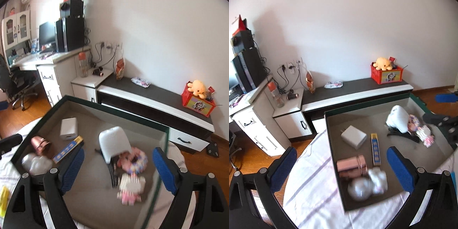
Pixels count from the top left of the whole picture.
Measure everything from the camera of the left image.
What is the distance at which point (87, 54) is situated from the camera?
1.074m

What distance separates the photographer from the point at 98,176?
0.616 ft

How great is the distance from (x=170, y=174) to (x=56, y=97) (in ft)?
3.836

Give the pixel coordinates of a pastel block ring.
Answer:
(138, 161)

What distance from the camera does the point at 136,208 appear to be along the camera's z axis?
0.458 ft

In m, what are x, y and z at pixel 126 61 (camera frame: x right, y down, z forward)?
(0.122, -0.563, 1.040)

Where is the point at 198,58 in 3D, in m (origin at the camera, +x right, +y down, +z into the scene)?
(0.770, -0.540, 0.678)

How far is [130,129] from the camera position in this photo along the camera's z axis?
10.46 inches

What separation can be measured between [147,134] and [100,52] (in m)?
1.120

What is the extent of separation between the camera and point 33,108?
1343 millimetres

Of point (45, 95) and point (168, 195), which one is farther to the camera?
point (45, 95)

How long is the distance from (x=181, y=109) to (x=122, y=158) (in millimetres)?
870

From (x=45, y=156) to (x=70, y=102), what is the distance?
16.0cm

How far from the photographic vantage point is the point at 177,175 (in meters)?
0.061

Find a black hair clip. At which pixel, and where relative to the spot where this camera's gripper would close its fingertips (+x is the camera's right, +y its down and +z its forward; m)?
(113, 173), offset (-0.007, 0.069, 0.059)

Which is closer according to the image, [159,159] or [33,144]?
[159,159]

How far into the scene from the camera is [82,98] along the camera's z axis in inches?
43.65

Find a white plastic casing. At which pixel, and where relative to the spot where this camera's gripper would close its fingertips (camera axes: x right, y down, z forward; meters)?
(113, 143), offset (-0.006, 0.005, 0.057)

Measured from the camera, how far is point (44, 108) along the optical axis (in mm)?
1336

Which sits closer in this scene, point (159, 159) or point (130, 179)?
point (159, 159)
